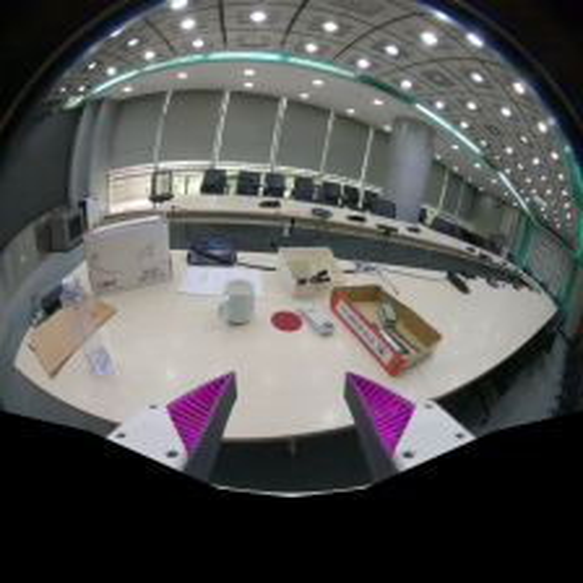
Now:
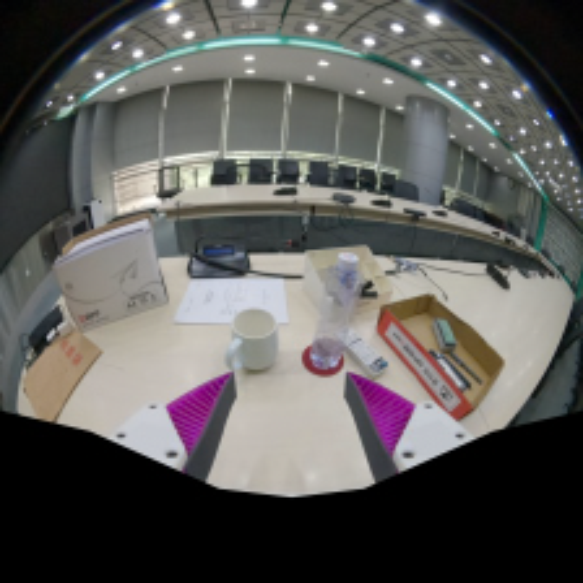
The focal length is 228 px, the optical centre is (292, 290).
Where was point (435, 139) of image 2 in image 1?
[419, 159]
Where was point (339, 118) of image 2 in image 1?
[328, 136]
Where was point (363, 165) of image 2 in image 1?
[347, 183]
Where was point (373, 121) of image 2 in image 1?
[360, 139]
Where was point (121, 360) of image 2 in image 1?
[133, 316]
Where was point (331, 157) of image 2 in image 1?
[317, 173]
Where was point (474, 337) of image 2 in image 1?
[415, 317]
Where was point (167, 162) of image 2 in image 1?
[161, 167]
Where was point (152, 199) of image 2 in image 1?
[143, 201]
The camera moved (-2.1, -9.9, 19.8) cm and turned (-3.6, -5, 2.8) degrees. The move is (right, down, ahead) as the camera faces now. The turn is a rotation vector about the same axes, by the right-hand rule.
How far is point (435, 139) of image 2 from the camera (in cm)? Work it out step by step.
Match in image 1: (419, 159)
Lens distortion: too large to triangulate
Depth by eye: about 290.2 cm
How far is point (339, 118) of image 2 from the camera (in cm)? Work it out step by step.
Match in image 1: (328, 136)
Lens distortion: too large to triangulate
Depth by eye: about 430.7 cm
